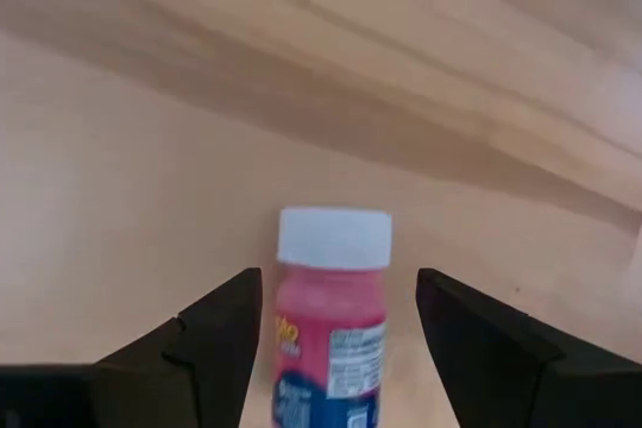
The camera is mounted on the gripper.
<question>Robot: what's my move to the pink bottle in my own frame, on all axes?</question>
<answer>0.2 cm left, 0.9 cm up and 0.8 cm forward in the gripper frame.</answer>
